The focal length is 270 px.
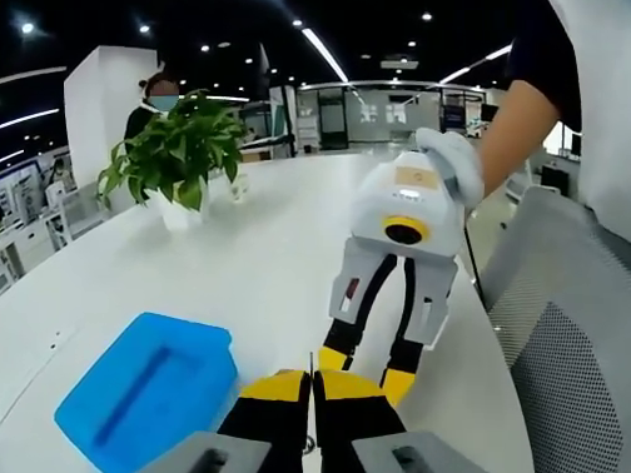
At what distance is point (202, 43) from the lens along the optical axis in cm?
303.3

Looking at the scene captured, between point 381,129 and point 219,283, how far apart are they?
19.189 ft

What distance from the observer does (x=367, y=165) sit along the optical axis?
1.189m

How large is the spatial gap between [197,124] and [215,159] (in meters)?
0.097

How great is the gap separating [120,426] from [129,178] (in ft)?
1.795

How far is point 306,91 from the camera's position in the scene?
5.206m

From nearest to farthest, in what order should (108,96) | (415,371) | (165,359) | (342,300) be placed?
(415,371), (342,300), (165,359), (108,96)

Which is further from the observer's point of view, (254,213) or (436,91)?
(436,91)

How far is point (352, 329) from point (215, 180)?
120.4 cm

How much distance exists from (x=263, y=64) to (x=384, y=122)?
442.6 centimetres

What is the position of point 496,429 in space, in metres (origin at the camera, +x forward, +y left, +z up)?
(0.133, -0.150, -0.155)

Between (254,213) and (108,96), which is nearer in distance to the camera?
(254,213)

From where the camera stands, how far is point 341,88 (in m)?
5.134

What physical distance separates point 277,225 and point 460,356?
45.1 centimetres

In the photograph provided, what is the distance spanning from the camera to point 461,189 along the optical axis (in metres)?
0.141

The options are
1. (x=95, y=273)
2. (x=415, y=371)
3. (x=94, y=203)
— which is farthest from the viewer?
(x=94, y=203)

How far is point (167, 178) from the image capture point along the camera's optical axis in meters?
0.496

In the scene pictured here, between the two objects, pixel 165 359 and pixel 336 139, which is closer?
pixel 165 359

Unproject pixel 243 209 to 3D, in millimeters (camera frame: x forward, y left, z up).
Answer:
(715, 199, 76)

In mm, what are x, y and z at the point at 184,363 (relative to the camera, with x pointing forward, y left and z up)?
(233, 139, -134)

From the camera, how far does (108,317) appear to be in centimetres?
30.1

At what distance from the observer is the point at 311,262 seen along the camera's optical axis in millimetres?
421

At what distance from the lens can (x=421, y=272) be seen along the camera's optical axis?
0.582ft
